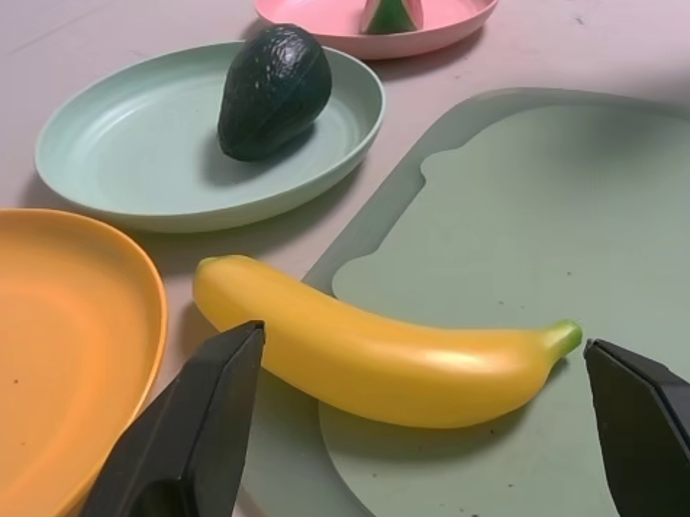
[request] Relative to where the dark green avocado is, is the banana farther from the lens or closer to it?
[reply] closer
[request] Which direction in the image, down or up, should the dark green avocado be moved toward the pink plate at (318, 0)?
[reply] up
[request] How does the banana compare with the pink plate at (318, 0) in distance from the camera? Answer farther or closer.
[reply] closer
